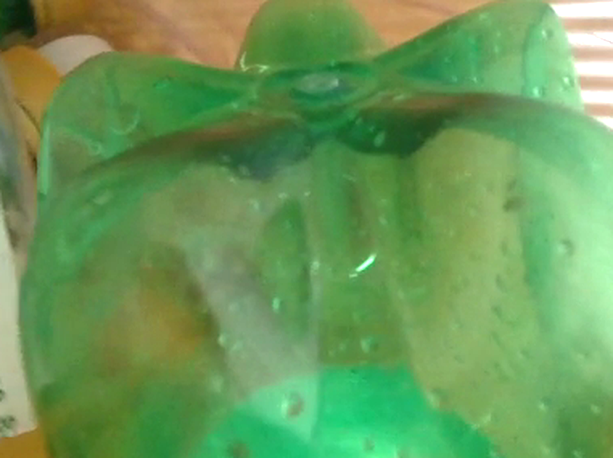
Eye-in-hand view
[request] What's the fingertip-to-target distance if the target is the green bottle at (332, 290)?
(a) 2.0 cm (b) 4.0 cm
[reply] b
